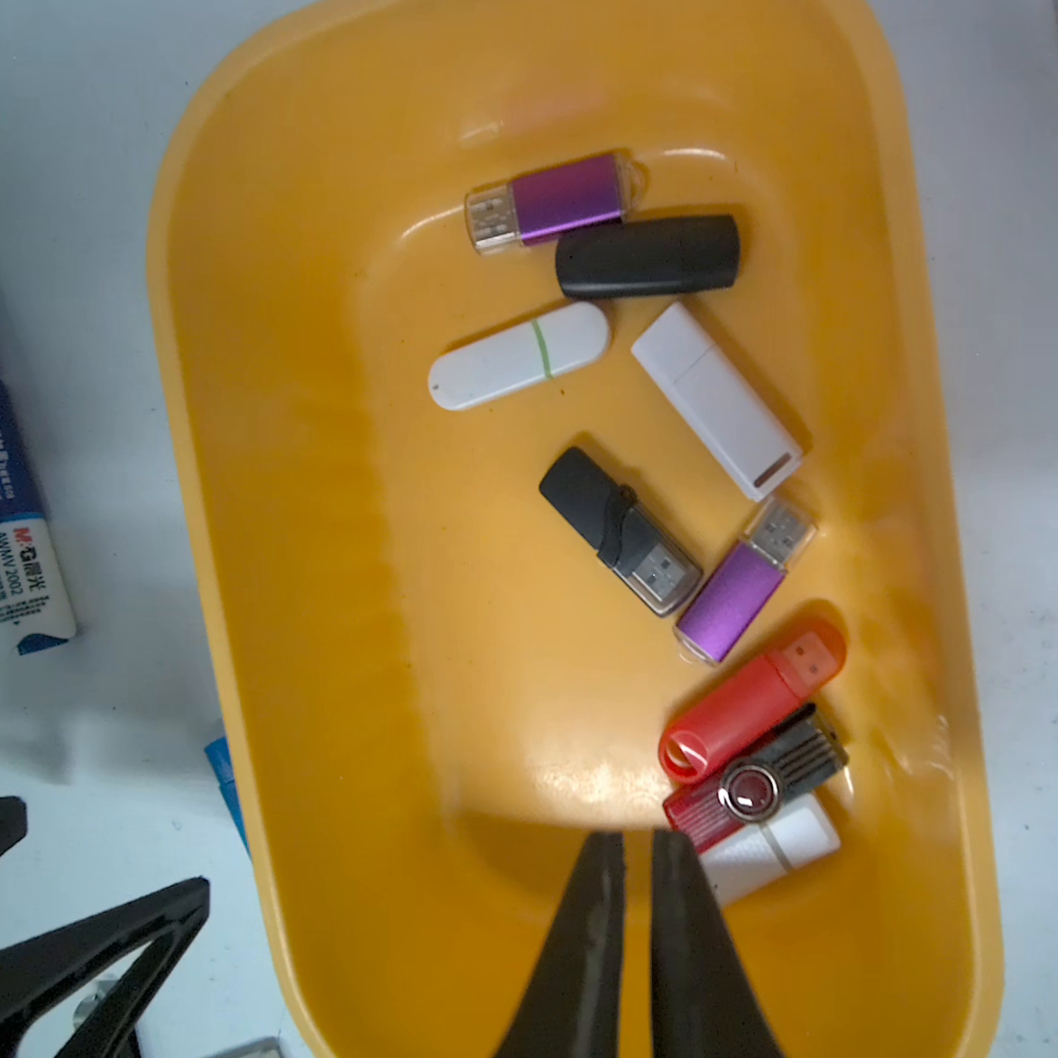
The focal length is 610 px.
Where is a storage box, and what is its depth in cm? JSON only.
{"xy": [333, 452], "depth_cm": 18.4}
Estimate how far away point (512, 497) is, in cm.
19.2
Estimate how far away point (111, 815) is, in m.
0.235
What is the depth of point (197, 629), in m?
0.225
